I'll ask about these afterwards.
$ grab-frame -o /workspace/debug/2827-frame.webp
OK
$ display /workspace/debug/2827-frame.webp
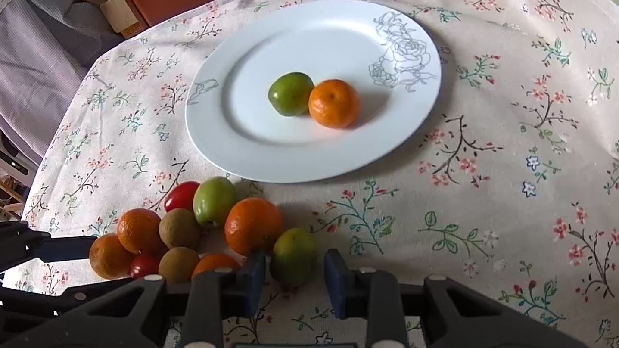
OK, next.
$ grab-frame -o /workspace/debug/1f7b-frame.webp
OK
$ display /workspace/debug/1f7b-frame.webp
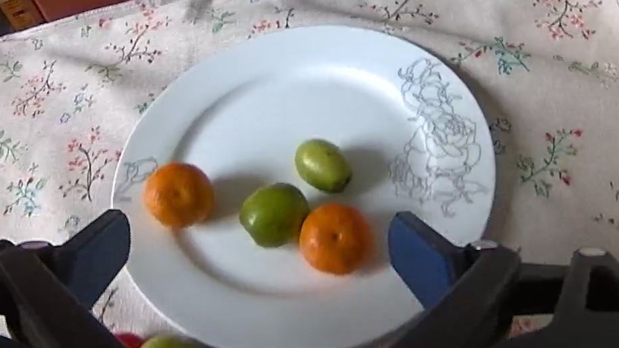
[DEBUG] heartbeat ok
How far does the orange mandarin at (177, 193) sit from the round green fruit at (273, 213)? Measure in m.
about 0.050 m
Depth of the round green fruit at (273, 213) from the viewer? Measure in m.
about 0.224 m
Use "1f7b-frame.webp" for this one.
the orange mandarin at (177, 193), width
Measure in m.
about 0.036 m
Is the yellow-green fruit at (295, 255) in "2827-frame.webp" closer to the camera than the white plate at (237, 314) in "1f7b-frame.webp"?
yes
